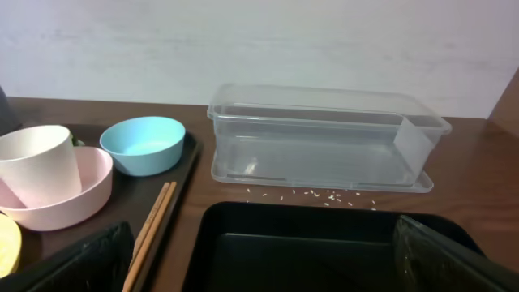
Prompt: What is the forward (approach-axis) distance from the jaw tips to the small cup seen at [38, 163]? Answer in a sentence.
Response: Counting only the direction the gripper points, the small cup seen at [38, 163] is ahead of the jaw tips by 15.5 centimeters.

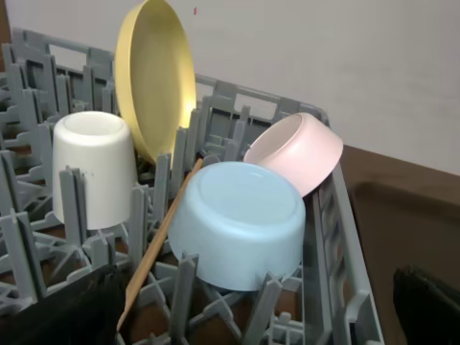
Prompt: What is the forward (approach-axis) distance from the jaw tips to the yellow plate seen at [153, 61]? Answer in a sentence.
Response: Counting only the direction the gripper points, the yellow plate seen at [153, 61] is ahead of the jaw tips by 31.3 centimeters.

